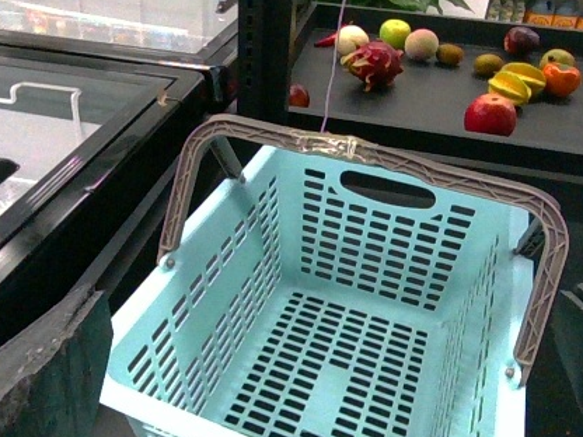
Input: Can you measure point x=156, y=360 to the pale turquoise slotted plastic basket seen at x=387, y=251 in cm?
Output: 32.0
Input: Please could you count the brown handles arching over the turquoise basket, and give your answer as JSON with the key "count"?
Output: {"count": 1}
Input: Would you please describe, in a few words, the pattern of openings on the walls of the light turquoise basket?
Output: Rows of small elongated slots
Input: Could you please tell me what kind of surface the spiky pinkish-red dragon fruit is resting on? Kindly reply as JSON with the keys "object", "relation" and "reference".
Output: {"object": "dragon fruit", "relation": "on", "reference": "dark display shelf"}
